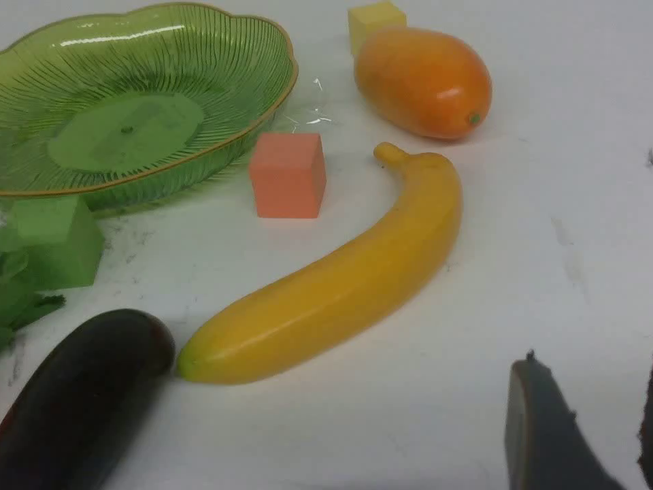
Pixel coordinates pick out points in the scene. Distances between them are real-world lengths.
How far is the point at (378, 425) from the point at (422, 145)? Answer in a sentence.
The distance separating the point at (378, 425) and the point at (422, 145) is roughly 205 millimeters.
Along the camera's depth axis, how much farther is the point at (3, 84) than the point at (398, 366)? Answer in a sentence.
Subtracting the depth of the point at (398, 366) from that of the point at (3, 84) gives 192 millimeters.
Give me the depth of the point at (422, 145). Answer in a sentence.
The distance from the camera to the point at (422, 145) is 397 millimeters.
